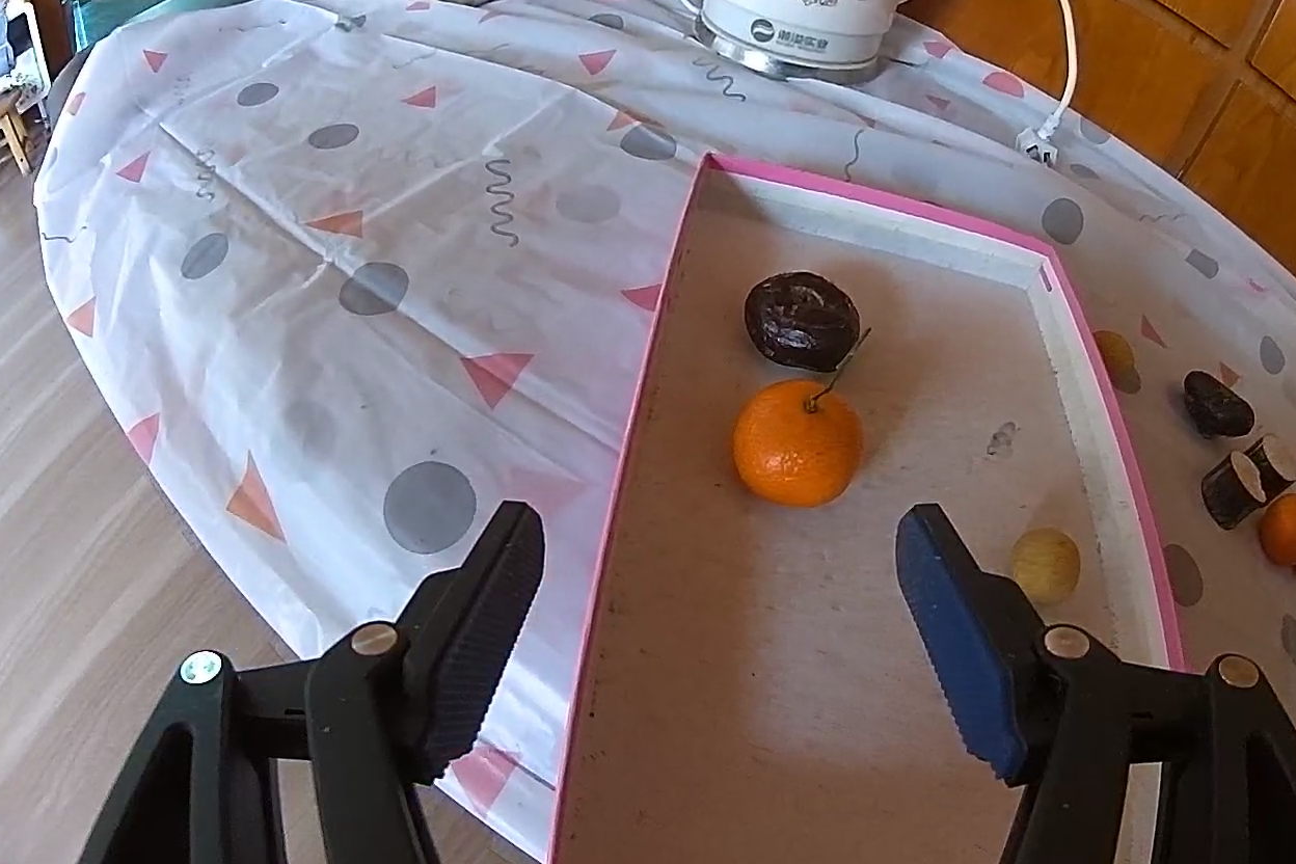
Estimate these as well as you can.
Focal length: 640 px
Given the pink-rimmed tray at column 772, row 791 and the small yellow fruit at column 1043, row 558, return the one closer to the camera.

the pink-rimmed tray

